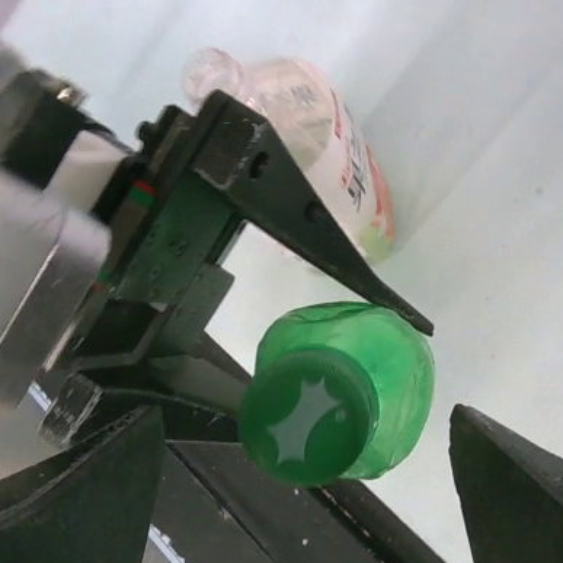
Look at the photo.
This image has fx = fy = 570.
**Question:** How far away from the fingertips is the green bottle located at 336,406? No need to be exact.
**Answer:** About 27mm

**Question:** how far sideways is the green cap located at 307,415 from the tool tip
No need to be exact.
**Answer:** Right: 1mm

